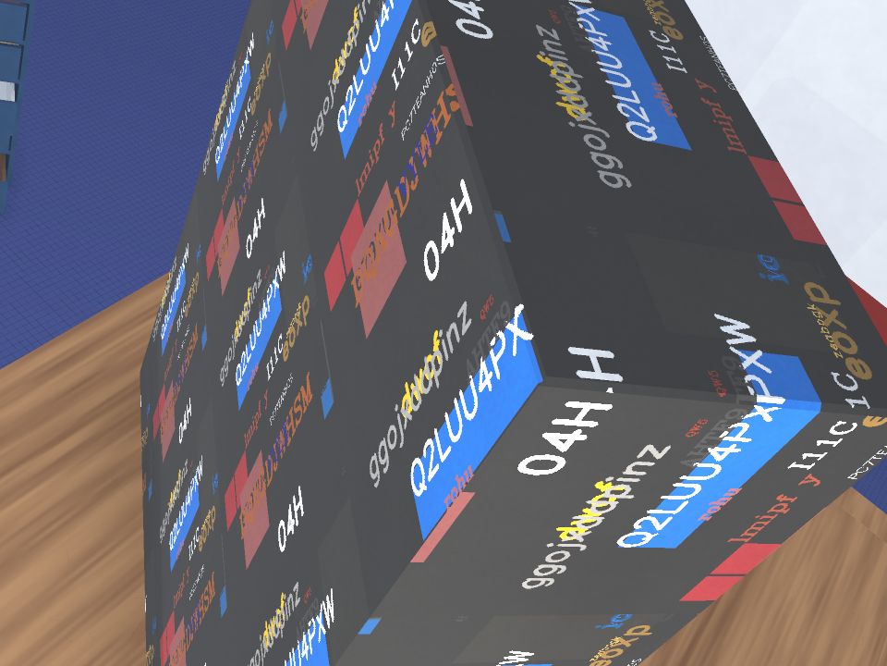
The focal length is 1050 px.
### How far is point [879, 252] from me, looking through this camera?
Point [879, 252] sits 114.4 inches from the camera.

### Distance of point [548, 272] from camera < 11 inches? Write 1 for yes and 0 for no.
1

### Point [358, 38] and point [532, 345]: which one is nearer to the camera?
From the camera's viewpoint, the closer of point [358, 38] and point [532, 345] is point [532, 345].

### I need to know which of point [511, 326] and point [797, 27] is farther from the camera.
Of point [511, 326] and point [797, 27], the one sitting further away is point [797, 27].

### How much is the distance from point [532, 345] to point [358, 38]?
The actual distance between point [532, 345] and point [358, 38] is close to 3.4 inches.

### Report the depth value at point [566, 425].
Judging by eye, point [566, 425] is 4.8 inches from the camera.

### How far from point [797, 27] is point [879, 252]?
The distance of point [879, 252] from point [797, 27] is about 26.3 inches.

